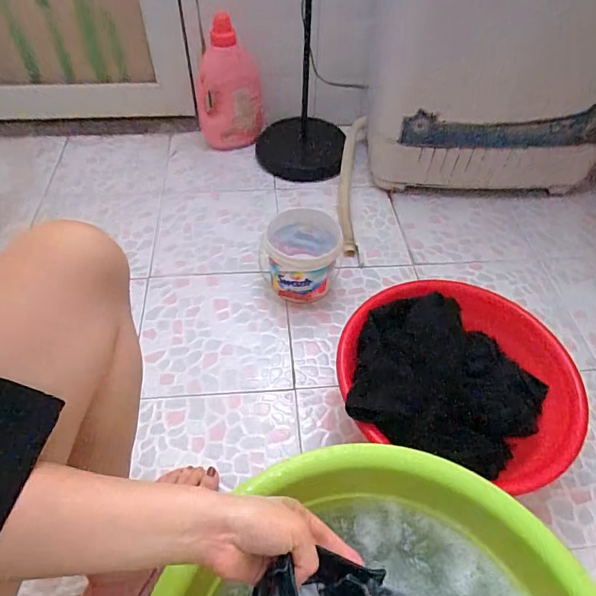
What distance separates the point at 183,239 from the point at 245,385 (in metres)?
0.394

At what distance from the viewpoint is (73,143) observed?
3.740 ft

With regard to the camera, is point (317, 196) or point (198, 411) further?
point (317, 196)

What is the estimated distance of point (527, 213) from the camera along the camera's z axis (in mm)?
1153

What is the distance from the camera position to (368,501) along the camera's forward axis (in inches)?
22.90

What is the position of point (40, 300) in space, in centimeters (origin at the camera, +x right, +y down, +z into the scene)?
(-27.5, 0.3, 48.5)

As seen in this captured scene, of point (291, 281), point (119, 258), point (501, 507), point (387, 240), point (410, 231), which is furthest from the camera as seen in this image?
point (410, 231)

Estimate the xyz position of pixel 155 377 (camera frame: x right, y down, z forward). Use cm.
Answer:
(-26.1, 14.6, 82.7)

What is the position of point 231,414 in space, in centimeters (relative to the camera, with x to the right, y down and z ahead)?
(-11.7, 20.4, 78.9)

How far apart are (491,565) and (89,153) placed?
1.174 m

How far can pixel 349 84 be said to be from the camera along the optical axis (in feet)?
3.968

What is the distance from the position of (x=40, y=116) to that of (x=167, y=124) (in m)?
0.309

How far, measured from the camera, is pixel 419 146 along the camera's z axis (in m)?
1.065

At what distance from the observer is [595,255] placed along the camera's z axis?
1104mm

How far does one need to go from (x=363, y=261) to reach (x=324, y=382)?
31.8 centimetres

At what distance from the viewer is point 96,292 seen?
1.507ft

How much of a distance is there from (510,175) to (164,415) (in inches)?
37.48

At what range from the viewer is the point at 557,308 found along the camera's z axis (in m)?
1.024

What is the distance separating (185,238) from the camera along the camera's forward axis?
103.4 centimetres

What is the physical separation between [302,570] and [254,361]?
0.513m

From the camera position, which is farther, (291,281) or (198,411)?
(291,281)

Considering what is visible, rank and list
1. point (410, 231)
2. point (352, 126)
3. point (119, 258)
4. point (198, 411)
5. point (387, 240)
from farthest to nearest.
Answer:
1. point (352, 126)
2. point (410, 231)
3. point (387, 240)
4. point (198, 411)
5. point (119, 258)

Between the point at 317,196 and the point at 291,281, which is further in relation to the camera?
the point at 317,196
